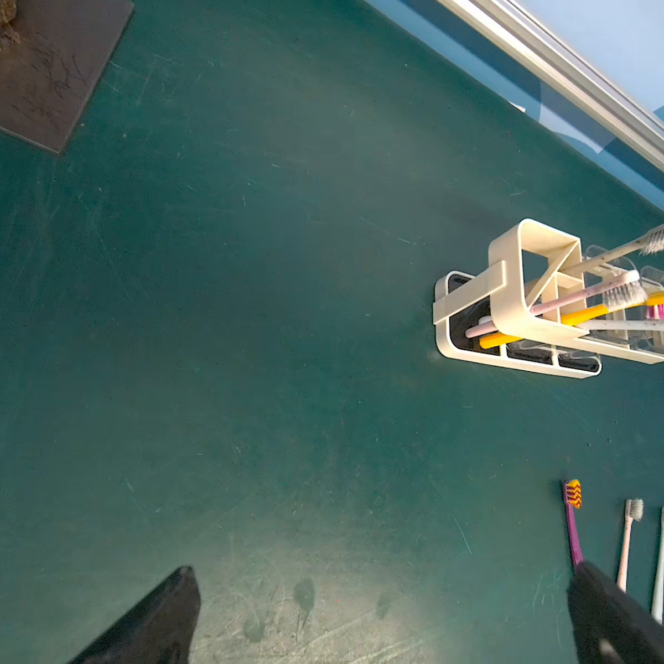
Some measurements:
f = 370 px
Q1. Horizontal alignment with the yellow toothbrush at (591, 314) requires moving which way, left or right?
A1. Right.

